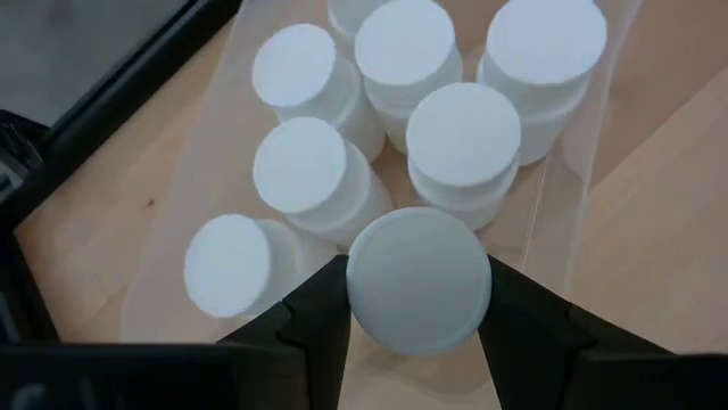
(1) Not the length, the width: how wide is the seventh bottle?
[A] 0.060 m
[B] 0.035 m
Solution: [B] 0.035 m
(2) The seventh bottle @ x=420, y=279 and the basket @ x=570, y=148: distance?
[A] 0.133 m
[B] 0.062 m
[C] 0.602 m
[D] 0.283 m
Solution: [A] 0.133 m
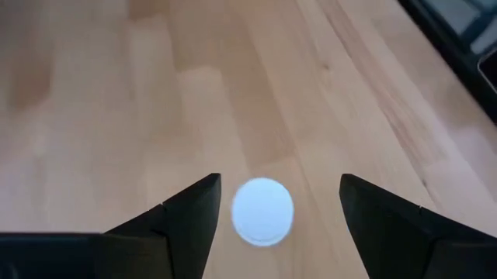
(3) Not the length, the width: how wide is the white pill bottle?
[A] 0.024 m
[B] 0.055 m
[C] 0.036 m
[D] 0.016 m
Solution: [C] 0.036 m
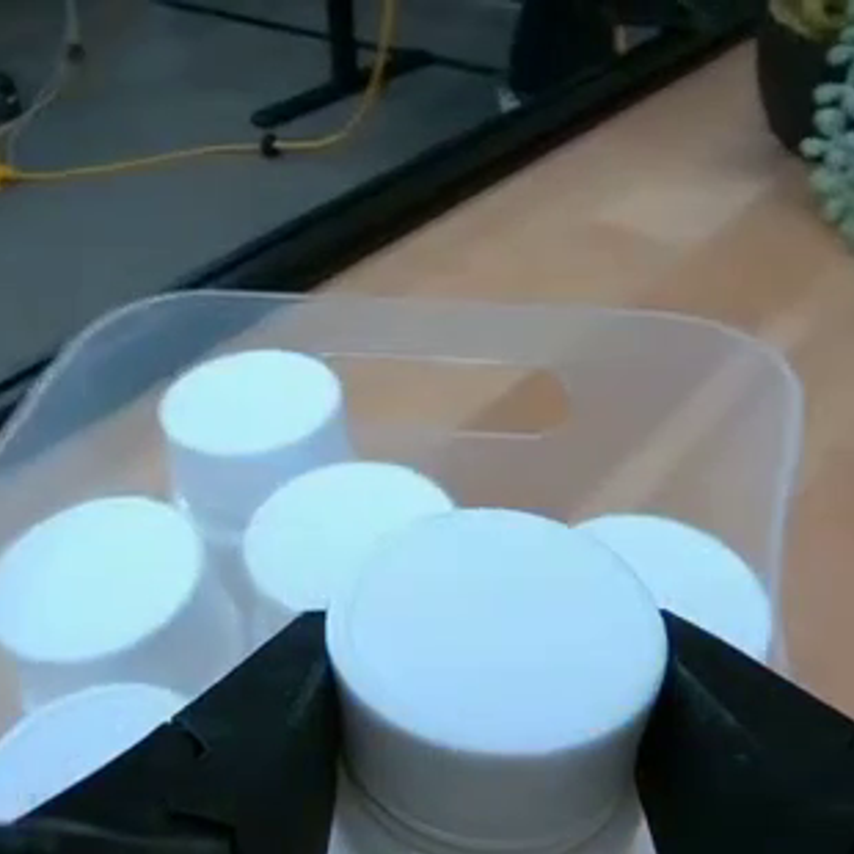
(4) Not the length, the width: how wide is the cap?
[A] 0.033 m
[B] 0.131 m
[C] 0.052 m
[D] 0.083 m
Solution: [A] 0.033 m
